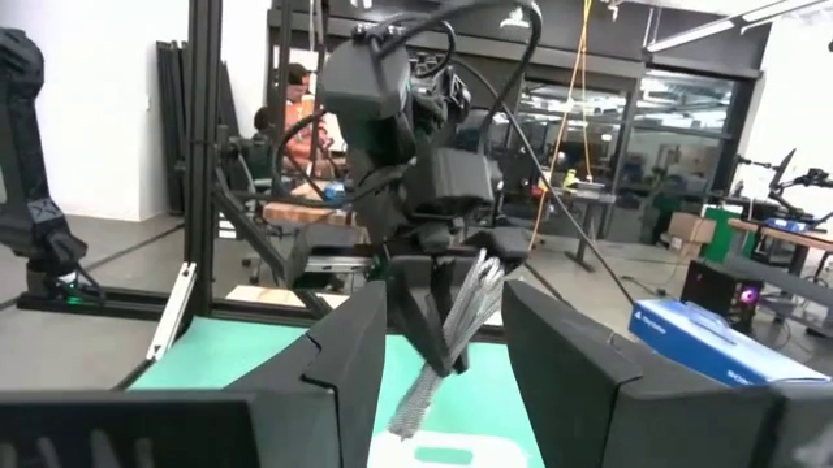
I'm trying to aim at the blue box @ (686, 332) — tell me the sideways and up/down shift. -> Right 10.7 in, down 7.7 in.
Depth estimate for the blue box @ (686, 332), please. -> 17.2 in.
